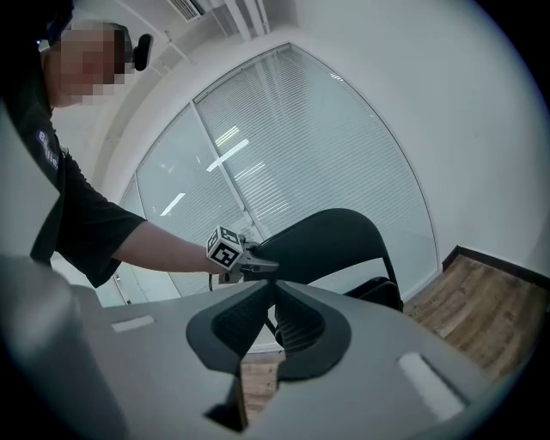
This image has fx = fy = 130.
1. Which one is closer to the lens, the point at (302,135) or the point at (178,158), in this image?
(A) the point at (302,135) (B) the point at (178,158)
A
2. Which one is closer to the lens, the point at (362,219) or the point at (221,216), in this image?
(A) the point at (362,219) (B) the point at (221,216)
A
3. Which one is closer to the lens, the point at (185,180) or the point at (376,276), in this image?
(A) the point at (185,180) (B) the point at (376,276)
B
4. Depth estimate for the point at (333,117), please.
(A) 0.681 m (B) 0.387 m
A
